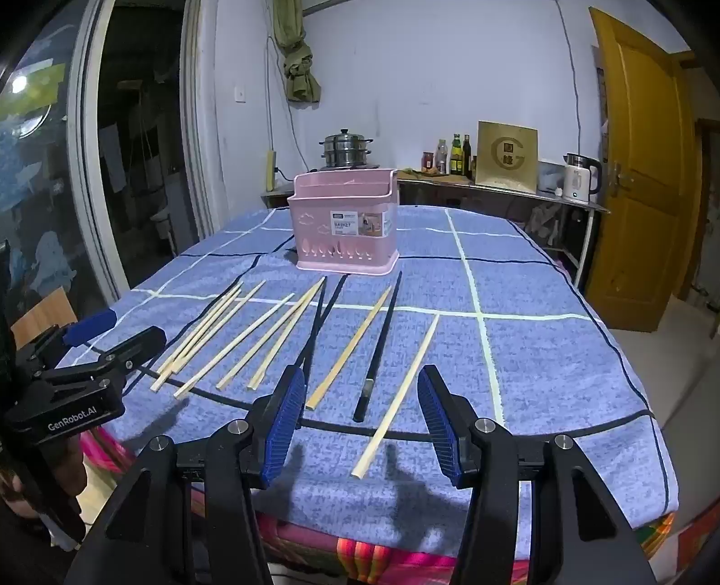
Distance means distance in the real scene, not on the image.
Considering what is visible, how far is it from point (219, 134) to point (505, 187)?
4.514ft

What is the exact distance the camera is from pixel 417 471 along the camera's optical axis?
0.470ft

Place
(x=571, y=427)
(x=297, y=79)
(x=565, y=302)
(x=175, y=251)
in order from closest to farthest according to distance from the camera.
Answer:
(x=571, y=427) < (x=565, y=302) < (x=297, y=79) < (x=175, y=251)

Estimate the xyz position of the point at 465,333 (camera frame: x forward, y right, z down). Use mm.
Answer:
(261, 105, 40)

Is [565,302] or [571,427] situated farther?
[565,302]

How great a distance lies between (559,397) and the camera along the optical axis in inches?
6.78

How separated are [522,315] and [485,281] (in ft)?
0.275

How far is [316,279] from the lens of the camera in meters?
0.380

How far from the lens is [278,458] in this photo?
0.072 m

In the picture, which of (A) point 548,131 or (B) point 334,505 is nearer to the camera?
(B) point 334,505

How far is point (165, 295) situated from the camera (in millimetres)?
372

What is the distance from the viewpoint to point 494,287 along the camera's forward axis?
1.090 ft

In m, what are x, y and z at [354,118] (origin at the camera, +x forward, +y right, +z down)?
(1.548, -0.037, -1.123)

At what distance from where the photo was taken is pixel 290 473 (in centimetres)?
14.6

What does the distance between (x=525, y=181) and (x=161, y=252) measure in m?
3.552

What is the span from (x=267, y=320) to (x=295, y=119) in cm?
179.7

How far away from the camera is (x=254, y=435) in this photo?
70 millimetres
